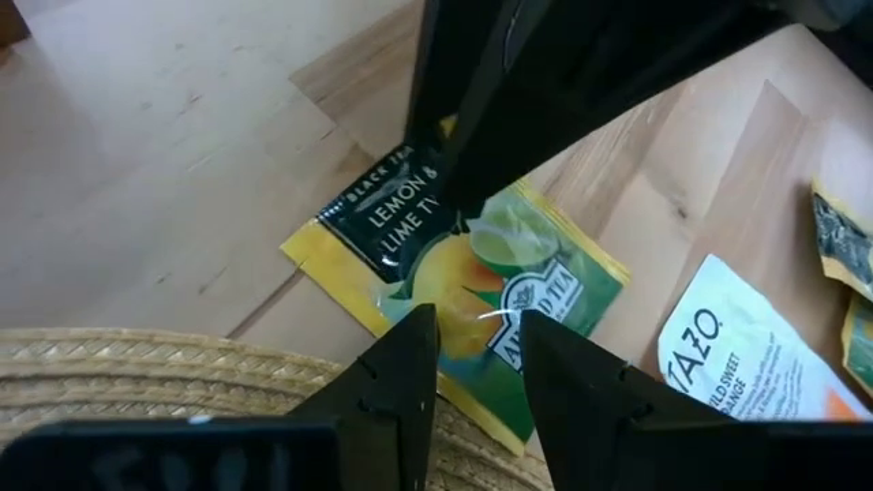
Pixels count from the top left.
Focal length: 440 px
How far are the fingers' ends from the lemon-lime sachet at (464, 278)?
roughly 15 mm
